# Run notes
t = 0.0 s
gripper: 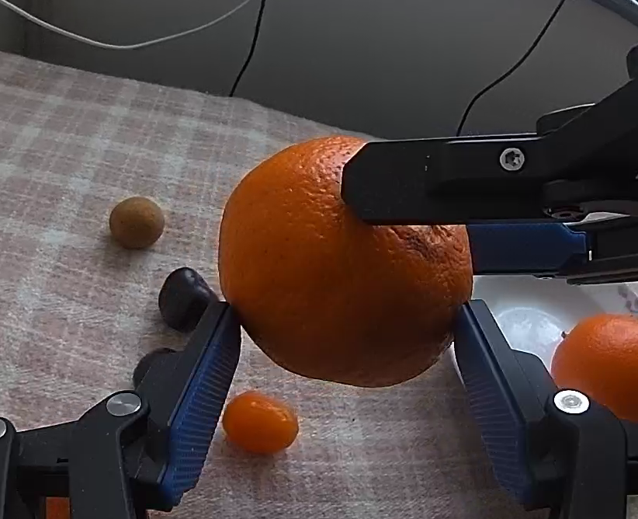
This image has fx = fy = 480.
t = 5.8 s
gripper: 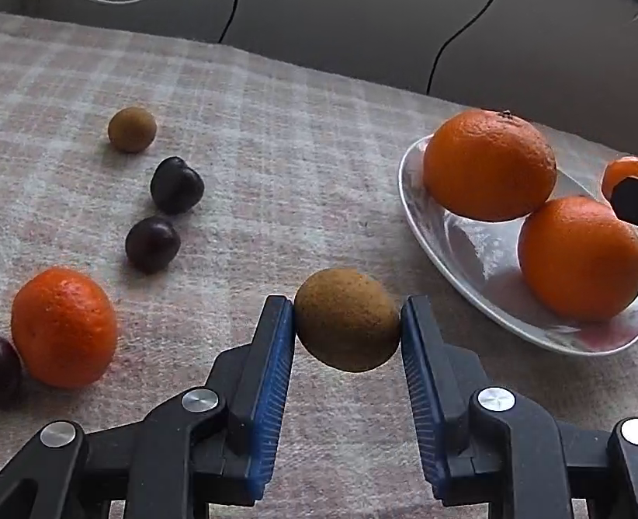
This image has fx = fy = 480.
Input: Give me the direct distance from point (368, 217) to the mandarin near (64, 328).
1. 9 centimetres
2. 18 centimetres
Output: 2.
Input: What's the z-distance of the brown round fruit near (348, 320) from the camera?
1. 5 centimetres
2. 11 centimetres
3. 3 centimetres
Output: 2.
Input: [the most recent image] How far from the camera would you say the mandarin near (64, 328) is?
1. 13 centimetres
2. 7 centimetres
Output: 1.
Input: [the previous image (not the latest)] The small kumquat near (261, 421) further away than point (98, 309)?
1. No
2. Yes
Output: 1.
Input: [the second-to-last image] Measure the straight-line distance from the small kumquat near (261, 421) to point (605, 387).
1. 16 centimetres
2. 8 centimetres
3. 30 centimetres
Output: 1.
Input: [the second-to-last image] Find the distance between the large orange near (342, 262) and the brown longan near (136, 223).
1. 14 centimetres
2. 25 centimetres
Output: 1.
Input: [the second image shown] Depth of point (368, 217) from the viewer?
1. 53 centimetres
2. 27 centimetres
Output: 2.
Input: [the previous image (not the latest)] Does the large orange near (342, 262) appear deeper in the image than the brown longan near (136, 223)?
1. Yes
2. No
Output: 2.
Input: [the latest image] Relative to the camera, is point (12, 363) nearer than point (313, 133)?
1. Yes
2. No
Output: 1.
